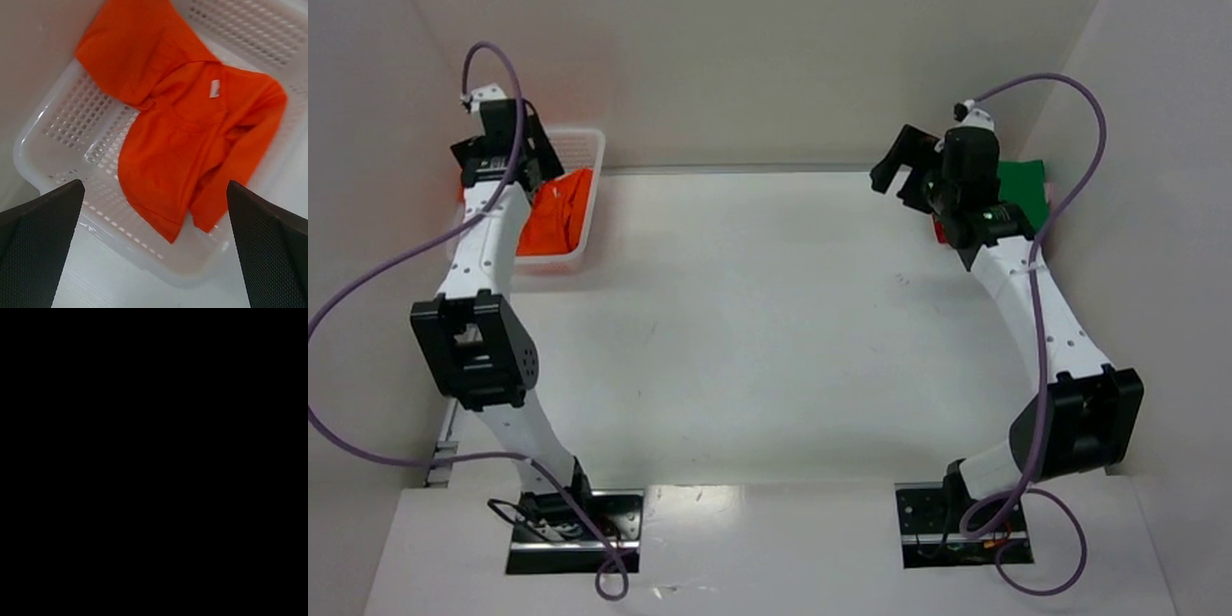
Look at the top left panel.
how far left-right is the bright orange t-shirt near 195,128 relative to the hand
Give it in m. 0.048 to the right
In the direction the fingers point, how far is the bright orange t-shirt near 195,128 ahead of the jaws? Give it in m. 0.161
